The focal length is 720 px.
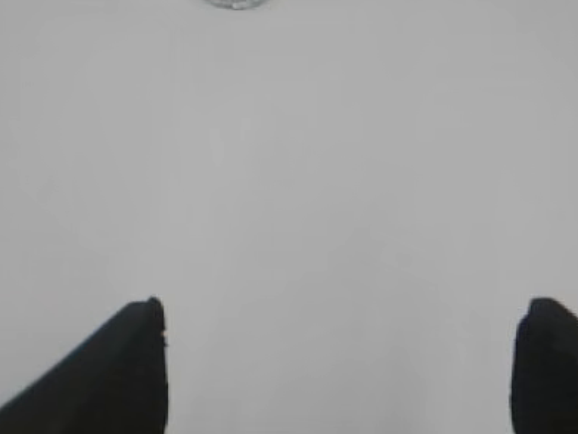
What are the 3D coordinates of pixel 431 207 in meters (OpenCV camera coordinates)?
(0.081, -0.005, 0.405)

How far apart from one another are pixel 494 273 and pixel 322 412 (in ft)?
0.392

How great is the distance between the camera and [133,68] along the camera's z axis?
17.64 inches

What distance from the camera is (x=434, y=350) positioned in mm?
360

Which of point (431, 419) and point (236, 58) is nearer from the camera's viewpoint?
point (431, 419)

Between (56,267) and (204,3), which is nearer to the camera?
(56,267)

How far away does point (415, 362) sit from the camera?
0.357 m

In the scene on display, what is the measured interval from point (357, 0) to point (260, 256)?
212mm

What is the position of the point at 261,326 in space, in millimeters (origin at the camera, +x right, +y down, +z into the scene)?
(-13, 54, 363)

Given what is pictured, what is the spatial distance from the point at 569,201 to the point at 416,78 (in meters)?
0.123

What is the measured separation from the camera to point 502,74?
463mm

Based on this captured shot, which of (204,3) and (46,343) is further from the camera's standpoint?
(204,3)

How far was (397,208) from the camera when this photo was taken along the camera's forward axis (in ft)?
1.323

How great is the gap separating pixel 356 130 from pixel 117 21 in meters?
0.171

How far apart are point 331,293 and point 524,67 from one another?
0.215 metres

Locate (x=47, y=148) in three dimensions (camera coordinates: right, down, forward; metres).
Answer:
(-0.133, -0.039, 0.413)

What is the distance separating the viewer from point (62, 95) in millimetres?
434

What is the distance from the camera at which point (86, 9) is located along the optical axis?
0.472m

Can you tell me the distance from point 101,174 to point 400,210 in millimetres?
166

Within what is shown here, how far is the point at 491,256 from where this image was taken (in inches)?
15.35

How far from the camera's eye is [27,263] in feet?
1.232
